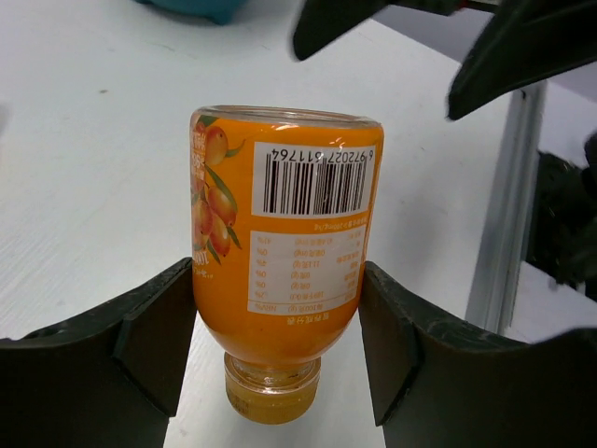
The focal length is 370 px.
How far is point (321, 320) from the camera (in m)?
0.12
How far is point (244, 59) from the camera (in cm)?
50.3
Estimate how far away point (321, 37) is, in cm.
18.3
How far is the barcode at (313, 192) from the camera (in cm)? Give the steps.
Actual span ≈ 1.8 cm
Edges: (313, 149), (313, 216)
Apparent span = 216 − 149 = 67 px
Distance = focal length × actual span / apparent span = 370 × 1.8 / 67 = 9.9 cm
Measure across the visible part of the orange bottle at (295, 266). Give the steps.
Actual span ≈ 5.6 cm
Edges: (193, 260), (362, 271)
Apparent span = √((362 − 193)² + (271 − 260)²) = 169 px
